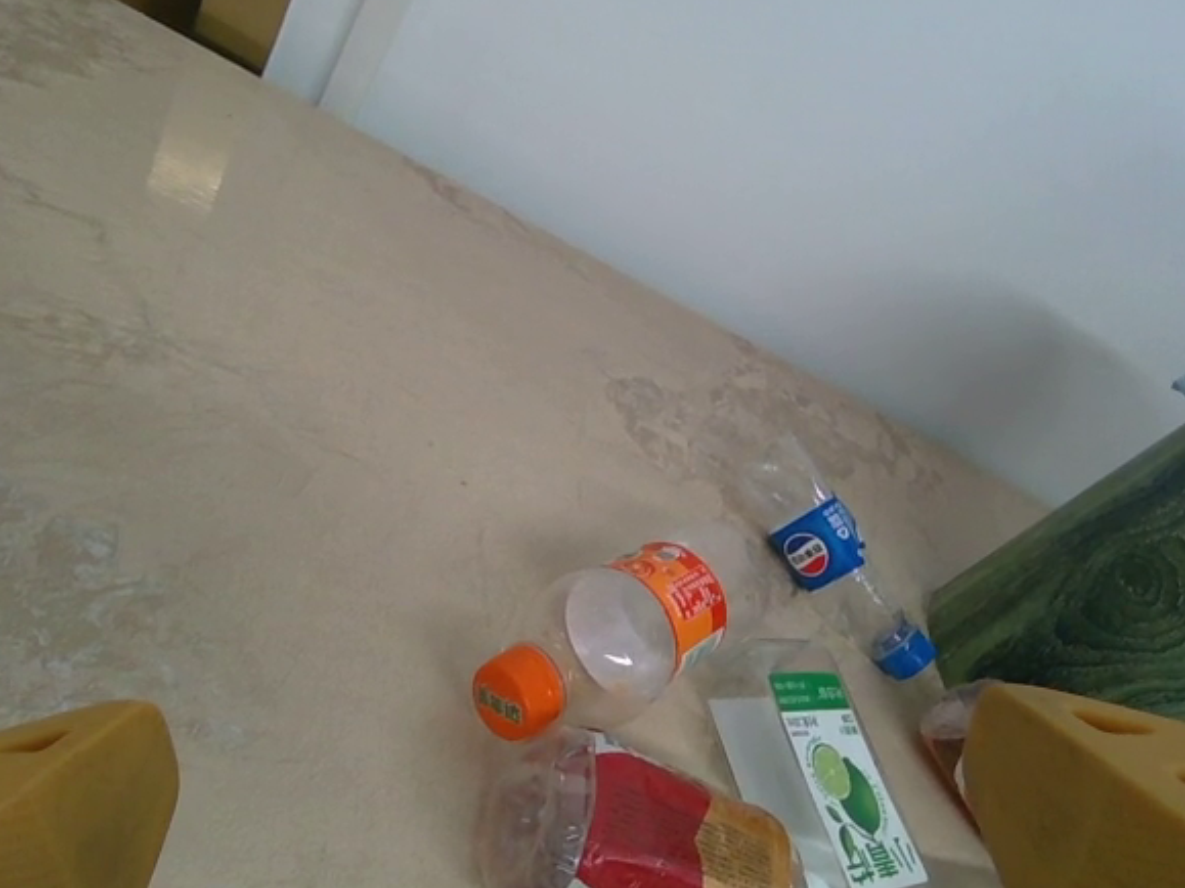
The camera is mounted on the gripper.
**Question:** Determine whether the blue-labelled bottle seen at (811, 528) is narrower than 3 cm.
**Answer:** No.

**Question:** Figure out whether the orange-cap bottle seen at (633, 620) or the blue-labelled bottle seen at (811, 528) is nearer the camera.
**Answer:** The orange-cap bottle.

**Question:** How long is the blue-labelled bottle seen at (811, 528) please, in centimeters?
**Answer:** 15.4 cm.

